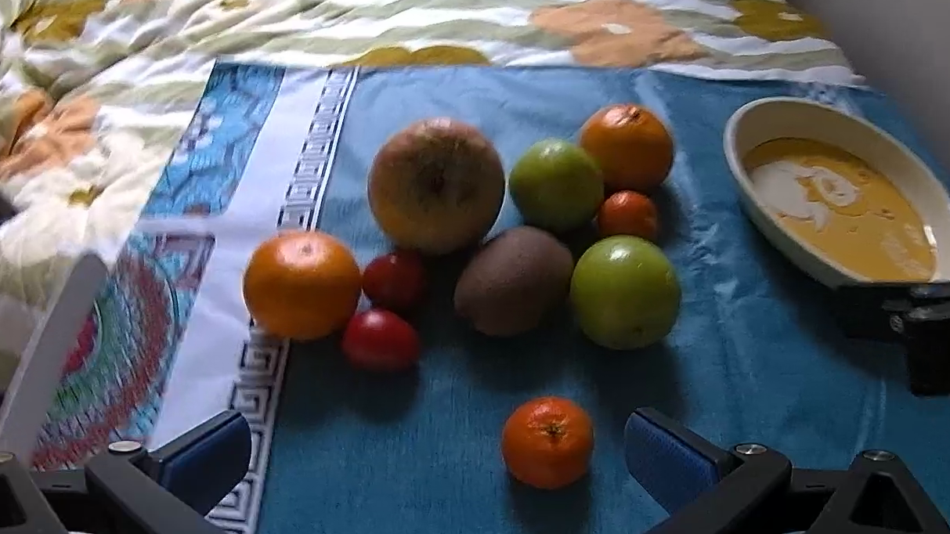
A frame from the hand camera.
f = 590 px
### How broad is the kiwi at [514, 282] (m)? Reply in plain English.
Somewhere near 0.061 meters.

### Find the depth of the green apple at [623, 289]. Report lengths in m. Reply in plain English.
It's about 0.258 meters away.

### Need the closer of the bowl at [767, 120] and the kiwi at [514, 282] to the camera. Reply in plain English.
It's the kiwi.

